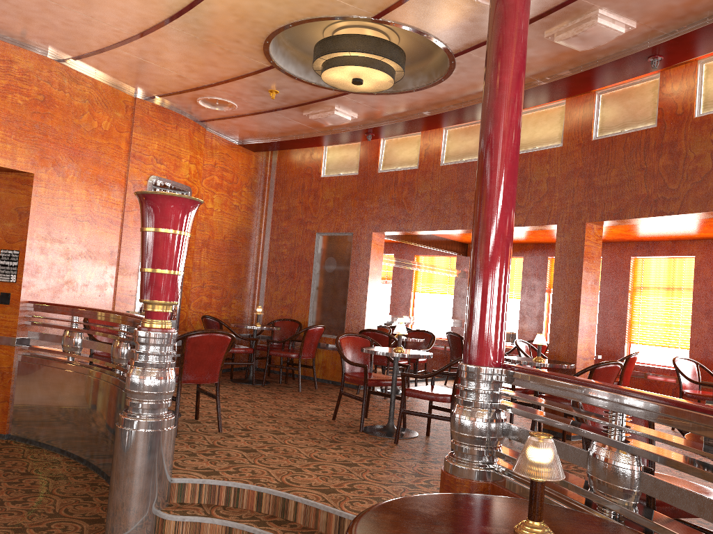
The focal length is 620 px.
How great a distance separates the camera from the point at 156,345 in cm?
345

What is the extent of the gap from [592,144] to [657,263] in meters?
3.00

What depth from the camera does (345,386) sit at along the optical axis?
26.6ft

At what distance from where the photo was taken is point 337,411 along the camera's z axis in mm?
5764

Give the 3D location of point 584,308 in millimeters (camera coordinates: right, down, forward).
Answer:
(2156, 311, 5837)

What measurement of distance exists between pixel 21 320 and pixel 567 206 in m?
5.27

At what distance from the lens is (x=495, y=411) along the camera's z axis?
2978mm

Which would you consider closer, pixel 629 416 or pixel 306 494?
pixel 629 416

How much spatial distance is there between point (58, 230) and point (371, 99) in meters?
3.36

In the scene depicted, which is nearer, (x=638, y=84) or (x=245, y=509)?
(x=245, y=509)

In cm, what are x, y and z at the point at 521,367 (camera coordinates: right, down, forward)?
(77, 43, 288)

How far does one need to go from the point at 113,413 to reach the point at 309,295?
4.18 m

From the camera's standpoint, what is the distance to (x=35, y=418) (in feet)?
18.1

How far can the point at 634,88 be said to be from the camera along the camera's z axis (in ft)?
18.3

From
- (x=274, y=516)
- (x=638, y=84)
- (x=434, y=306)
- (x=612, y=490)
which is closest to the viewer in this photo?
(x=612, y=490)

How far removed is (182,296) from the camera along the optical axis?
7.58 m

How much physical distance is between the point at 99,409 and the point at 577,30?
15.2 feet

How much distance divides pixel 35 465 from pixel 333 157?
539 cm

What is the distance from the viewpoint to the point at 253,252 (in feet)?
29.7

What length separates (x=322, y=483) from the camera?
12.2ft

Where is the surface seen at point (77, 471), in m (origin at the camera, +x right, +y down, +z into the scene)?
(-2.19, 1.54, 4.85)

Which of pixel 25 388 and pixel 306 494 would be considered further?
pixel 25 388

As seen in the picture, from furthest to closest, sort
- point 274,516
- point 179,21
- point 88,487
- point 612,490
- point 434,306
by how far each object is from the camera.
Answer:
point 434,306, point 179,21, point 88,487, point 274,516, point 612,490
